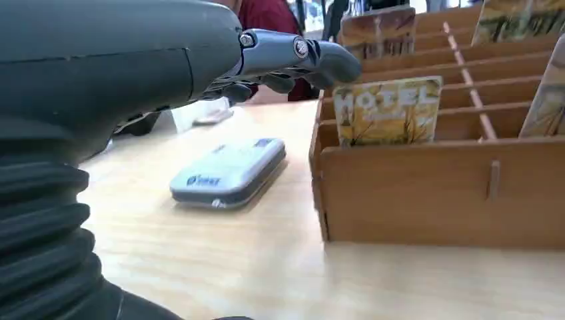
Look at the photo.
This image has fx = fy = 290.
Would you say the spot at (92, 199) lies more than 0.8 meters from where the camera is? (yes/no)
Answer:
No.
